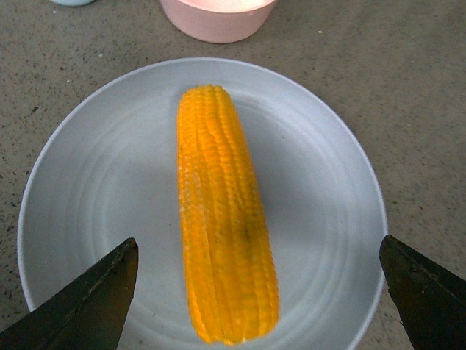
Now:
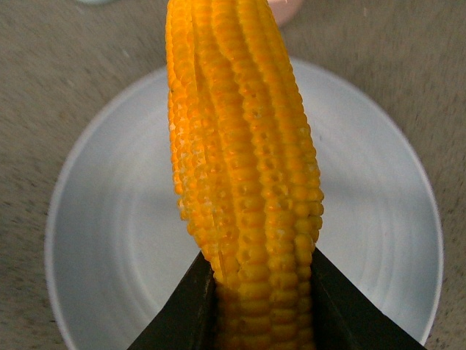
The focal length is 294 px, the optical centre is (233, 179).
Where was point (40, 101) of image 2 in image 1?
[10, 95]
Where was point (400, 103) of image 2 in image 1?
[350, 109]
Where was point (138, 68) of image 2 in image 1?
[113, 69]
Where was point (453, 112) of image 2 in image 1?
[394, 119]
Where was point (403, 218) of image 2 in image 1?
[355, 206]
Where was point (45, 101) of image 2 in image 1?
[16, 95]
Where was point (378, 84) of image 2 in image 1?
[331, 93]
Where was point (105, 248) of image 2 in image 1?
[76, 234]
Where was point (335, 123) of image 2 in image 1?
[295, 123]
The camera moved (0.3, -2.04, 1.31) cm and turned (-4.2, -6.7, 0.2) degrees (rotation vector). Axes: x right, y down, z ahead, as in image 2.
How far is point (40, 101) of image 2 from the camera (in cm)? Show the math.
Same point in image 1: (10, 95)
Lens distortion: small
Without the rotation = (10, 95) rotated by (4.2, 6.7, -0.2) degrees = (55, 79)
Shift in y = 79 - 101 = -22 px
Pixels from centre = 79 - 179 = -100 px
Depth = (focal length · move down - pixels from centre · move ahead) / shift = (294 · (-2.04) - (-100) · 1.31) / (-22) = (-599.76 - (-131)) / (-22) = -468.76 / (-22) = 21.3 cm
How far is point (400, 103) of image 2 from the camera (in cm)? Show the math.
Same point in image 1: (350, 109)
Lens distortion: small
Without the rotation = (350, 109) rotated by (4.2, 6.7, -0.2) degrees = (395, 81)
Shift in y = 81 - 103 = -22 px
Pixels from centre = 81 - 179 = -98 px
Depth = (focal length · move down - pixels from centre · move ahead) / shift = (294 · (-2.04) - (-98) · 1.31) / (-22) = (-599.76 - (-128.38)) / (-22) = -471.38 / (-22) = 21.4 cm
